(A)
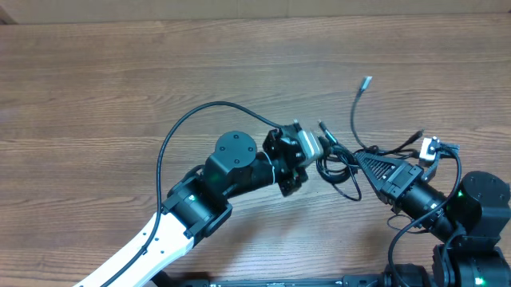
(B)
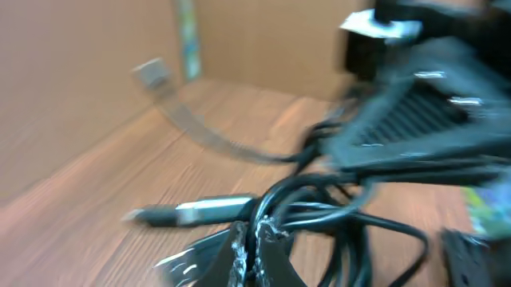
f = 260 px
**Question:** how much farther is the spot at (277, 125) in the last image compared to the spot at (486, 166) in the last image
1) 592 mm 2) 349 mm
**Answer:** 1) 592 mm

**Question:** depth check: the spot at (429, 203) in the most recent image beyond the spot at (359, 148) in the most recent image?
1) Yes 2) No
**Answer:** 1) Yes

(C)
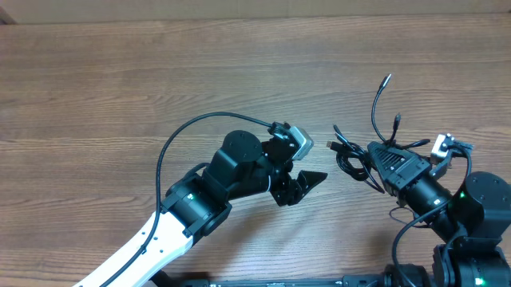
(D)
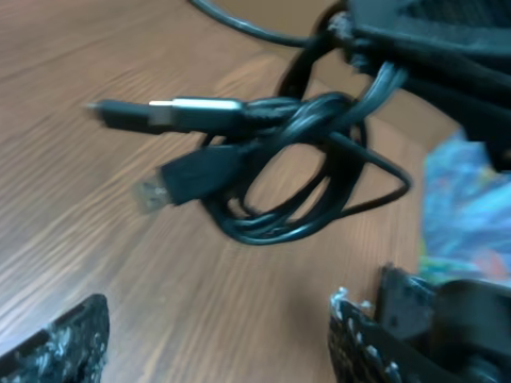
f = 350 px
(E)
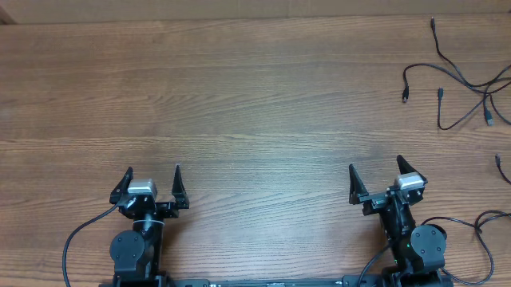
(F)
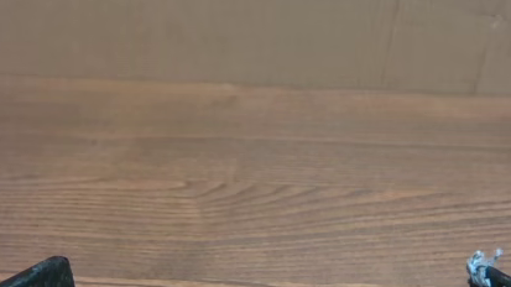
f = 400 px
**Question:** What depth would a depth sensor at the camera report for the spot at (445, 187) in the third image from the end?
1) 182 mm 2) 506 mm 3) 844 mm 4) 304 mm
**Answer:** 3) 844 mm

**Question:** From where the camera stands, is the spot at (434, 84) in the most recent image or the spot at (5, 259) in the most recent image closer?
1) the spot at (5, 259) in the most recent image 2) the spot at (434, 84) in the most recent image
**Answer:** 1) the spot at (5, 259) in the most recent image

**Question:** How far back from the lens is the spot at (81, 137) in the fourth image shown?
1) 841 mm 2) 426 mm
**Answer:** 2) 426 mm

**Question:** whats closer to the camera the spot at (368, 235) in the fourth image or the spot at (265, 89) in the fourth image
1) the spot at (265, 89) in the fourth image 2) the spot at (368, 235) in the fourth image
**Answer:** 2) the spot at (368, 235) in the fourth image

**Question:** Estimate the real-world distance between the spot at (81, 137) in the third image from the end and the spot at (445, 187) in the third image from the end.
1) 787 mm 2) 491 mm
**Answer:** 1) 787 mm

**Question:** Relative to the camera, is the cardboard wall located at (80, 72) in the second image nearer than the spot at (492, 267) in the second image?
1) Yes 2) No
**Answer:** 2) No

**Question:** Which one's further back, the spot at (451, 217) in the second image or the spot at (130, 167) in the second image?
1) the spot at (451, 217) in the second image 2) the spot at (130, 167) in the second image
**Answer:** 2) the spot at (130, 167) in the second image

